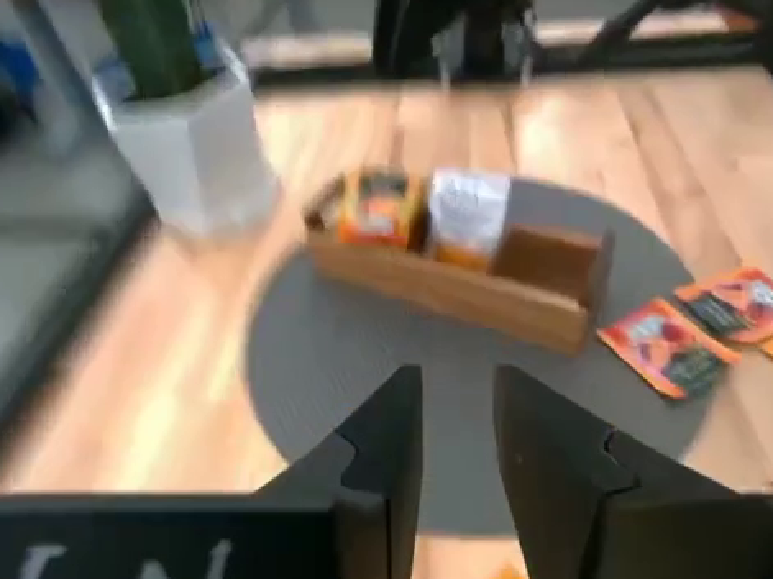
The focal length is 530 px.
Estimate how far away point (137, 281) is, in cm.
51.2
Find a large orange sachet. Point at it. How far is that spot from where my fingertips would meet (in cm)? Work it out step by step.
Where the fingertips would meet: pixel (460, 393), depth ~ 11.0 cm
Large orange sachet: pixel (660, 343), depth ~ 39.4 cm
Ahead = object depth - fingertip depth = 39.4 - 11.0 = 28.4 cm
Right of the fingertips ~ 17.6 cm
Down from the fingertips ~ 1.3 cm
Distance = sqrt(ahead**2 + right**2 + down**2) = sqrt(28.4**2 + 17.6**2 + 1.3**2) = 33.4 cm
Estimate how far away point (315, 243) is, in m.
0.46
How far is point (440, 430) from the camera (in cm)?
36.8
